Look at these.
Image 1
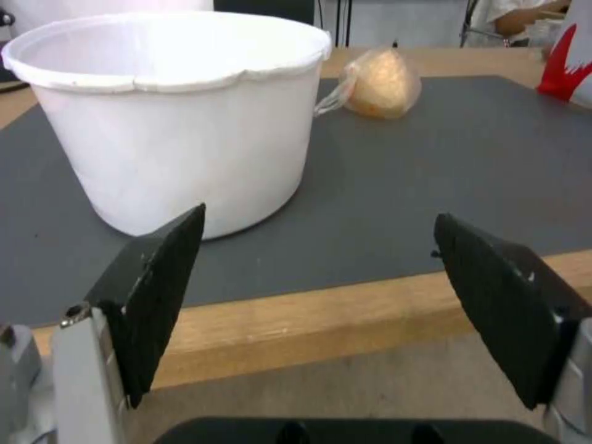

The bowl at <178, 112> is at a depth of 154 mm.
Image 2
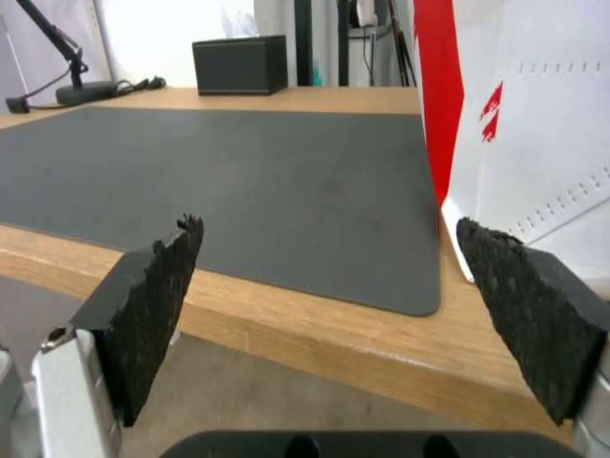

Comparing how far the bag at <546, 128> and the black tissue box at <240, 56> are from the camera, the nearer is the bag.
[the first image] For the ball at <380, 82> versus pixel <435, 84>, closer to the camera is the ball at <380, 82>.
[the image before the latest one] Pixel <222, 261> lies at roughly 200 mm from the camera.
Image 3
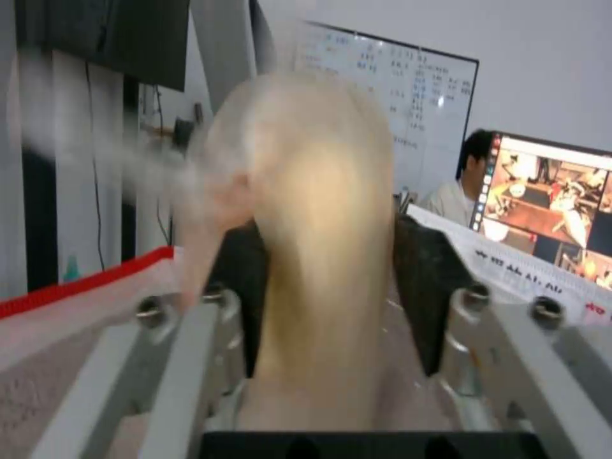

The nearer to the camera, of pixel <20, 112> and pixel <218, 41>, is pixel <20, 112>.
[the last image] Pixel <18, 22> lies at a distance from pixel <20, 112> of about 139 mm.
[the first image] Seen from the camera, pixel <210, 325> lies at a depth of 167 mm.
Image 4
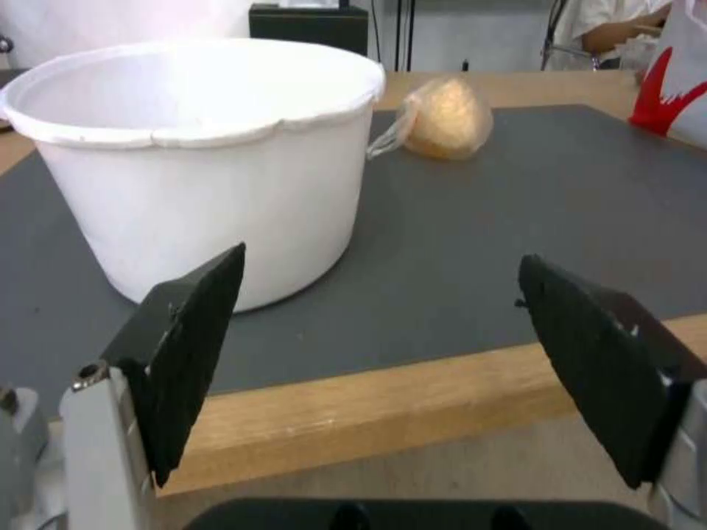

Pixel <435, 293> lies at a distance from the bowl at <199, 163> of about 152 mm.
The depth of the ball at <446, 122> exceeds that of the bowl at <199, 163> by 223 mm.
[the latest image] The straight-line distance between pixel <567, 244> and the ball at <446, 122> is 157 mm.
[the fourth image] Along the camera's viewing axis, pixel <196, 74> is 316 mm out.
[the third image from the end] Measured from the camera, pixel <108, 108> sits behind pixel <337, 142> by 262 mm.
